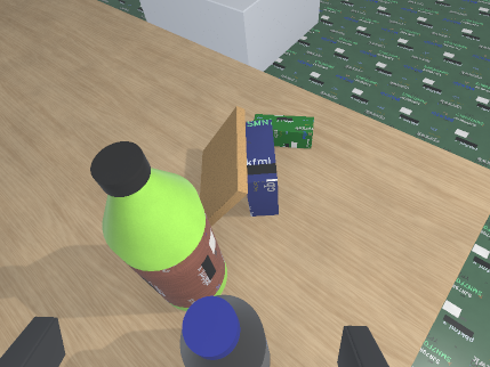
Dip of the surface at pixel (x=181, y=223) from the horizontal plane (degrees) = 61 deg
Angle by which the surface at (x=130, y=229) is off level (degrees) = 61 deg
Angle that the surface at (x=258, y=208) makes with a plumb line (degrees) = 0 deg
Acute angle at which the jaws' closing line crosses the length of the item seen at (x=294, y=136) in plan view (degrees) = 10 deg
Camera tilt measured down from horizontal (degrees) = 56 deg
